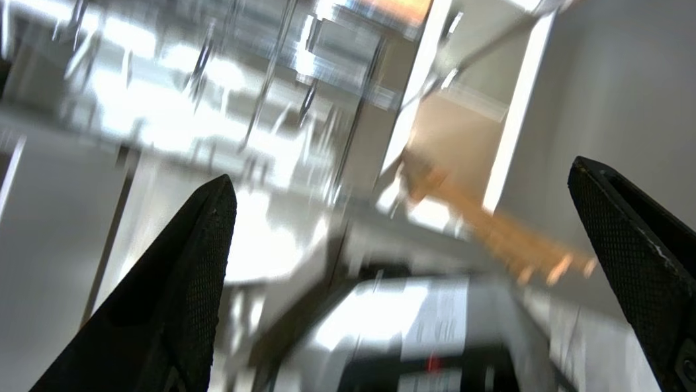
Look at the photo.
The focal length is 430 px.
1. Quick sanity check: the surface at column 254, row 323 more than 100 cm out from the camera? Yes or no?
No
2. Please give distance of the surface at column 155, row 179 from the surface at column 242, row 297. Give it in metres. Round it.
Just about 0.26 m.
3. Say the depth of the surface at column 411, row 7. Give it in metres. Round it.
The depth is 0.25 m.
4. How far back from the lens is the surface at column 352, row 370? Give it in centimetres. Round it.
Looks like 58 cm.
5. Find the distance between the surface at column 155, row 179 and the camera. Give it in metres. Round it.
0.80 m.
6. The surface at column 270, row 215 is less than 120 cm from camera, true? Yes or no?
Yes
